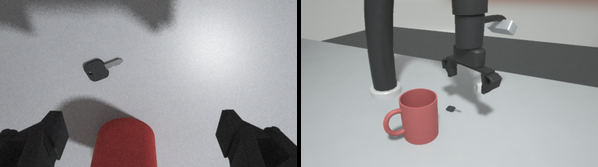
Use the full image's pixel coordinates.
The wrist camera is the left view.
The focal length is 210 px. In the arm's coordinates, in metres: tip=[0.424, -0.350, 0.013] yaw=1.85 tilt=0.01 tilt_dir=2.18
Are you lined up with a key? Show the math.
Key: pixel (100, 68)
Spot straight below the gripper: (141, 60)
Offset right in the image ≈ -0.042 m
Offset up in the image ≈ -0.009 m
Image right, in the arm's axes = (cos(yaw), sin(yaw)) = (cos(1.85), sin(1.85)) = (-0.276, 0.961)
Image up, in the arm's axes = (-sin(yaw), cos(yaw)) = (-0.961, -0.276)
Move = offset right × image right + offset up × image up = -0.042 × (-0.276, 0.961) + (-0.009) × (-0.961, -0.276) = (0.020, -0.038) m
Target = tip + move = (0.424, -0.350) + (0.020, -0.038) = (0.444, -0.388) m
Length of the move = √(0.020² + (-0.038)²) = 0.043 m
Lined up (within 0.02 m)? 0.043 ≥ 0.02, so no
